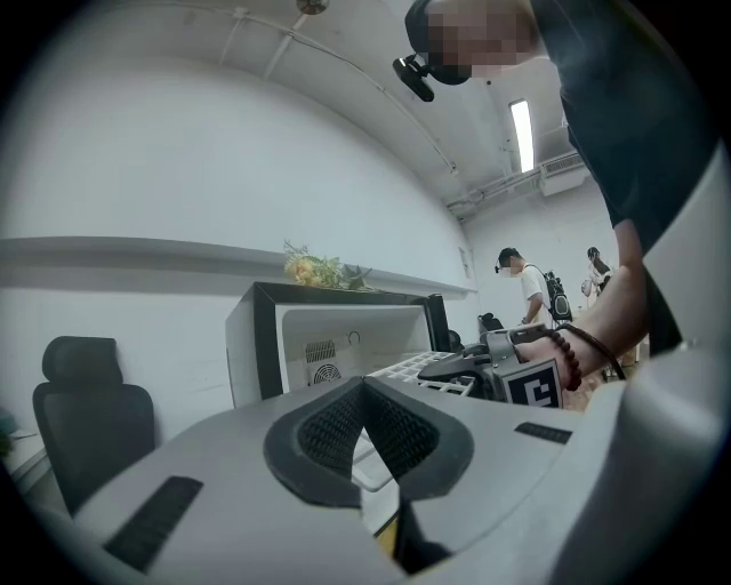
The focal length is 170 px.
Operator: how far away is the surface at <240, 345> from the camera in this shot
In centimeters, please. A rough figure will do.
Robot: It's roughly 20 cm from the lens.
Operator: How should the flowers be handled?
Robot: Gently, by the stems
Operator: Would you say the shelf @ <411, 369> sits under 64 cm away from the camera?
Robot: yes
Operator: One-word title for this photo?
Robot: Robotics
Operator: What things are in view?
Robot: Gripper, small open fridge, flowers, office chair, people, ceiling light
